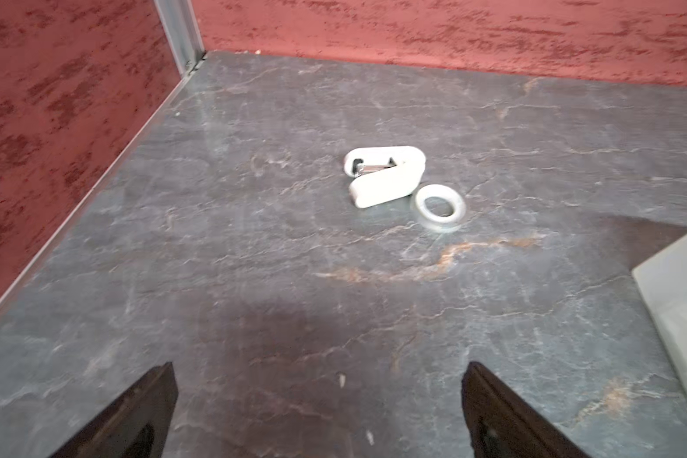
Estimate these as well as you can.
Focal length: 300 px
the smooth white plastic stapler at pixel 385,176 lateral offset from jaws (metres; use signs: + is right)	0.058
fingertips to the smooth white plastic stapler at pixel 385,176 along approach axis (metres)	0.166
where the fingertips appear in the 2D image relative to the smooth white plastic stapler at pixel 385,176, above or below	below
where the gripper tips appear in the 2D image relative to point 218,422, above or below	above
